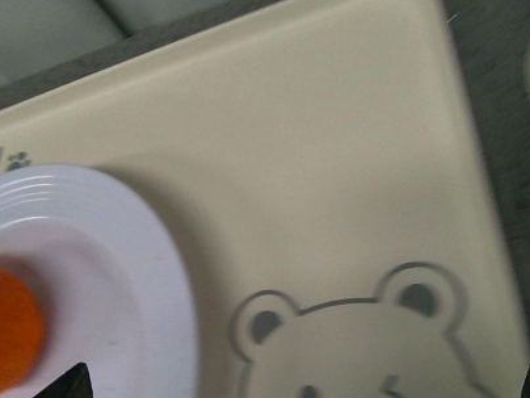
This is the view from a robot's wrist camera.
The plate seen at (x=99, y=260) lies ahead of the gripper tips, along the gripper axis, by 17 cm.
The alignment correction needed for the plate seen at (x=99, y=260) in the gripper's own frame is 9 cm to the left and 7 cm down.
